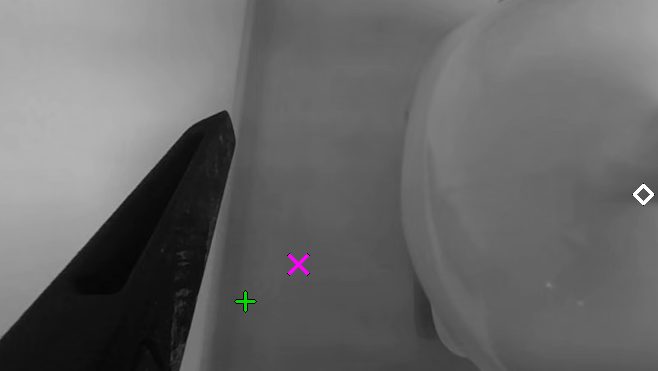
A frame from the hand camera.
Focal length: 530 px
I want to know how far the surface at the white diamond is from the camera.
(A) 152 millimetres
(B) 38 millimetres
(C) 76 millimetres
B
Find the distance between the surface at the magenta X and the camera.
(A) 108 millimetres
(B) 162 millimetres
B
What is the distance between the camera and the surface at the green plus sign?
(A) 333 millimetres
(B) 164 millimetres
B
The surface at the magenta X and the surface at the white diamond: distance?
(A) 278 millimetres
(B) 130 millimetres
B
